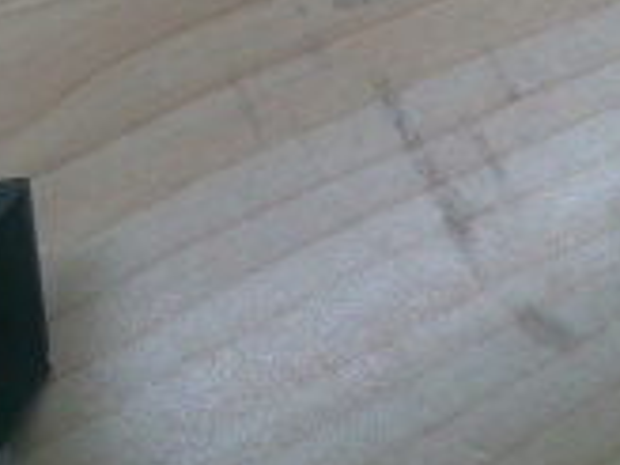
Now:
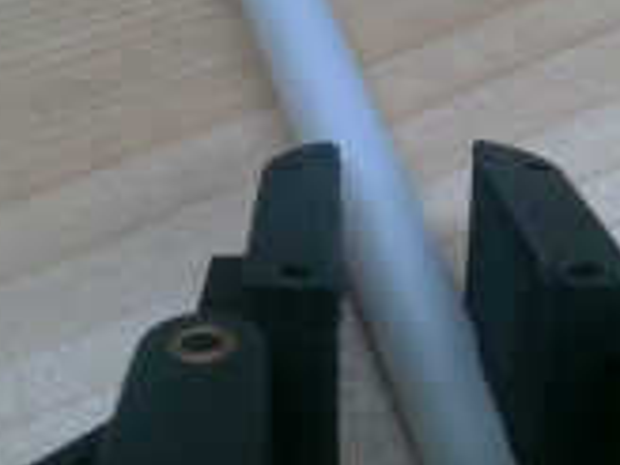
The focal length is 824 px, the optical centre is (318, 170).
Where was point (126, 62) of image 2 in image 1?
out of view
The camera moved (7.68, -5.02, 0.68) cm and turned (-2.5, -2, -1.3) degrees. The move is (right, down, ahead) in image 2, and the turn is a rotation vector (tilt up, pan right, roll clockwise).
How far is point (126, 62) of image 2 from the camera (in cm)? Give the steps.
Match in image 1: out of view, so can't triangulate
Depth ≈ 13.2 cm
